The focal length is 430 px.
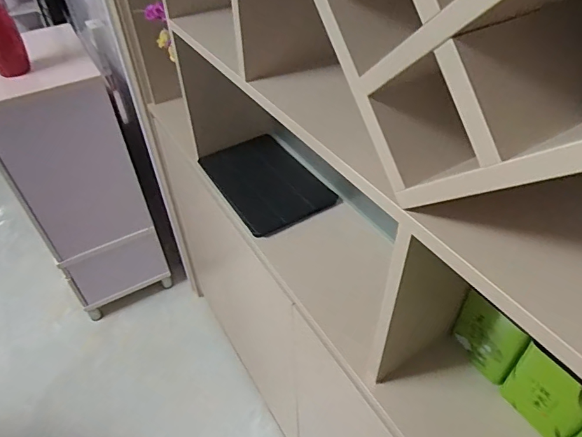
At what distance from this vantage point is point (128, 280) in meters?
1.74

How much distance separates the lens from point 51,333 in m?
1.78

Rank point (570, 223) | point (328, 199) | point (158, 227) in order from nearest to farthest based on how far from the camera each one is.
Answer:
point (570, 223)
point (328, 199)
point (158, 227)

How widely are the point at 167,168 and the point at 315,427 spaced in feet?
3.12

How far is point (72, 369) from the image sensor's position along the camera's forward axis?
5.904ft

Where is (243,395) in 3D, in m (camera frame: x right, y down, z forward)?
(-0.172, 0.642, 1.558)

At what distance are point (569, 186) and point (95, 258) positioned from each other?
61.45 inches

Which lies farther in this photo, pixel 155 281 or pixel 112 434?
pixel 155 281

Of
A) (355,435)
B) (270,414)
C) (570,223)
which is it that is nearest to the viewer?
(570,223)

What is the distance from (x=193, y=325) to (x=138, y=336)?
0.749 feet

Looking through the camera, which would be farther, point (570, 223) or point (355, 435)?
point (355, 435)

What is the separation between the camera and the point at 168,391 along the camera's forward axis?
1.62 meters

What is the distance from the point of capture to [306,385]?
1359 millimetres

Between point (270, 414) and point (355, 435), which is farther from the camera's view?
point (270, 414)

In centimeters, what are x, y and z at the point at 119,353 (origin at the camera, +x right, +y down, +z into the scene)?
(-70.0, 55.0, 174.4)

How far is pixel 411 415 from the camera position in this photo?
778 millimetres

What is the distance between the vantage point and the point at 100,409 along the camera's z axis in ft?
5.08

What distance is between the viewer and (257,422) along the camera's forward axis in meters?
1.47

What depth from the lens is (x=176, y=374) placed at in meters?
1.67

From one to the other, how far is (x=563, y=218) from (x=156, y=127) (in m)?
1.13

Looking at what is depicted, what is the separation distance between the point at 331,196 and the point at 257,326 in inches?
39.21

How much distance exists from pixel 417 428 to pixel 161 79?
104.6 cm

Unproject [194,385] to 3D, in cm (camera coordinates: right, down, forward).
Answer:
(-37.1, 63.8, 163.9)
